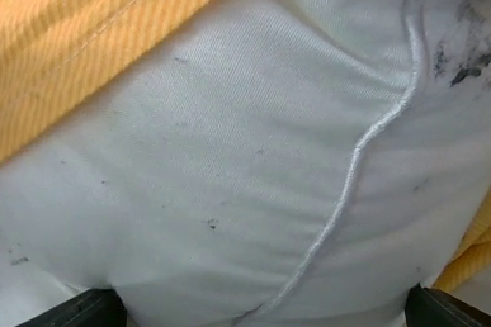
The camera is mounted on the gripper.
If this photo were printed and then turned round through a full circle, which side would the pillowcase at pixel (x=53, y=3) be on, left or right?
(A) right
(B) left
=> B
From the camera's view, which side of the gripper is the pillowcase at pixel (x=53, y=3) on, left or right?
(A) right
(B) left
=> B
